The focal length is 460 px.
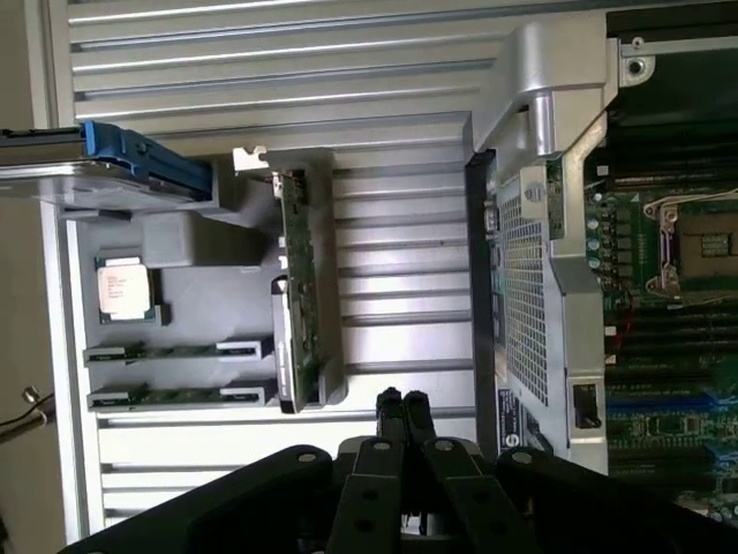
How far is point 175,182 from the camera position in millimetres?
288

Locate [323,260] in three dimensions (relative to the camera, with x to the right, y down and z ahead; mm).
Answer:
(-35, -17, 354)

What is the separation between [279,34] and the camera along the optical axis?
0.362 metres

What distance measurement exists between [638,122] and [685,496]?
28.5 centimetres

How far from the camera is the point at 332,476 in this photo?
104 mm

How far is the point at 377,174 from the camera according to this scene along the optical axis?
361 mm

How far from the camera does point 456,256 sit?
0.358 metres

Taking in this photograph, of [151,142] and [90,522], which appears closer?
[151,142]

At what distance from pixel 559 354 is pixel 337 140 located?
24.3cm

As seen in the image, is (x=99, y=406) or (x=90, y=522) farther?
(x=90, y=522)

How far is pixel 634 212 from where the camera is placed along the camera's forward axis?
33.6 cm

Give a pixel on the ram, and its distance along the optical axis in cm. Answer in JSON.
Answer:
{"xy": [172, 352], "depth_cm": 36.9}

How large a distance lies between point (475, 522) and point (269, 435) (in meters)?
0.328

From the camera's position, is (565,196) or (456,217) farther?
(456,217)

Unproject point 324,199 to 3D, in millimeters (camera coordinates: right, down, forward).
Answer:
(-34, -65, 357)

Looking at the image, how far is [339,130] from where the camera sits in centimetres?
36.2

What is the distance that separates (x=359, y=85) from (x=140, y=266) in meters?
0.224

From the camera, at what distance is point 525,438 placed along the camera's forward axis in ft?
1.135
